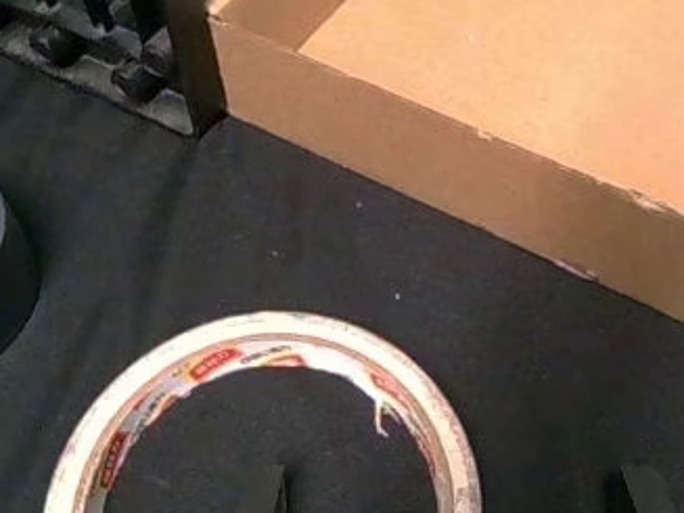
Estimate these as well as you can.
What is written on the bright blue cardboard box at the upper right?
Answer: The cardboard box is brown, not blue, and no writing can be seen on it.
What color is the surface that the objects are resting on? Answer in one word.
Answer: Black
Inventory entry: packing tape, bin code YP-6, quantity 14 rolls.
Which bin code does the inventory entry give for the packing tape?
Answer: Bin code YP-6
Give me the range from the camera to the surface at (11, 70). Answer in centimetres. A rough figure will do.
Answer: 27 centimeters
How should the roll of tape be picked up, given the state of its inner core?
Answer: Grip it gently by the outer rim, as the inner core is torn and could rip further.
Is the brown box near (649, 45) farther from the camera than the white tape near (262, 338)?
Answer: yes
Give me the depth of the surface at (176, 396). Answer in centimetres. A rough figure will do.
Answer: 20 centimeters
